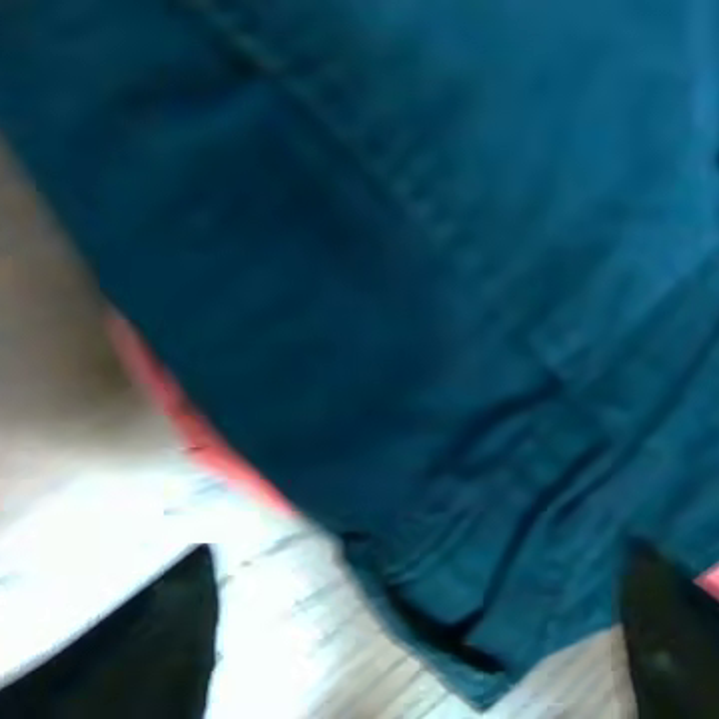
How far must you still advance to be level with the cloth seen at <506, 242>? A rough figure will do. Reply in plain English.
The remaining forward travel before the fingers are even with the cloth seen at <506, 242> is 57mm.
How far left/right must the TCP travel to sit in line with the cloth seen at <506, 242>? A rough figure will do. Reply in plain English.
To line the gripper up with the cloth seen at <506, 242>, it needs to move 18mm right.
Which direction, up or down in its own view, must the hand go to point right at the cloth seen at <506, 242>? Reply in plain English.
To line up on the cloth seen at <506, 242>, the camera view shows the gripper should go up.
